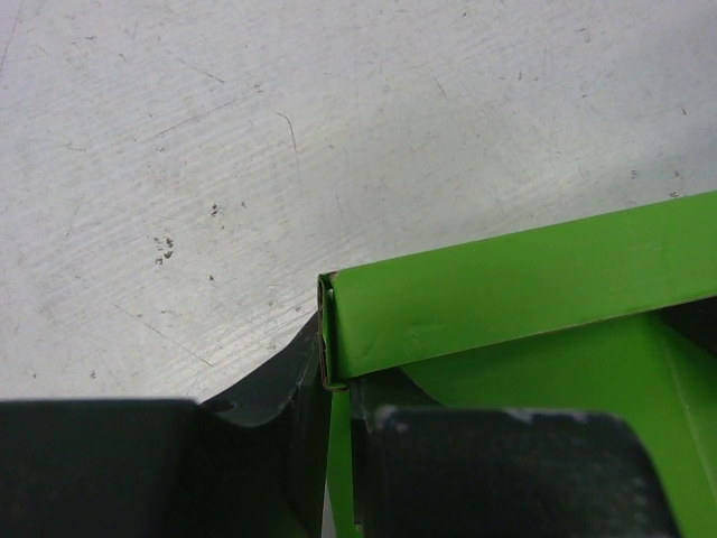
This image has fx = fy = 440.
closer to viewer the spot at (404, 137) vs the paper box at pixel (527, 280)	the paper box at pixel (527, 280)
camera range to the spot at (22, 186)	0.185 m
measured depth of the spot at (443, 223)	0.181 m
